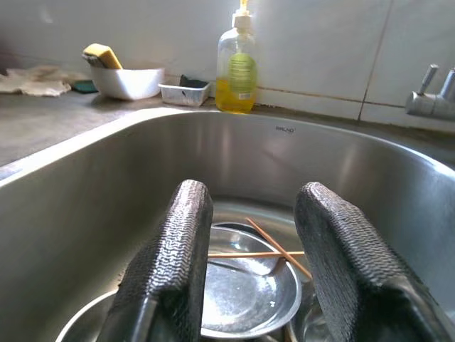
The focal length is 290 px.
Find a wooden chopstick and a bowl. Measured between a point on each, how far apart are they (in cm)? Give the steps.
Wooden chopstick: at (258, 228), depth ~ 46.9 cm
Bowl: at (130, 85), depth ~ 49.2 cm
Difference in the image plane ~ 32.3 cm
Depth difference = 49.2 - 46.9 = 2.3 cm
Distance = sqrt(difference in the image plane**2 + depth difference**2) = sqrt(32.3**2 + 2.3**2) = 32.4 cm
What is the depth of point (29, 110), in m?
0.436
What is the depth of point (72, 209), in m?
0.317
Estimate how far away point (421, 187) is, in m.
0.378
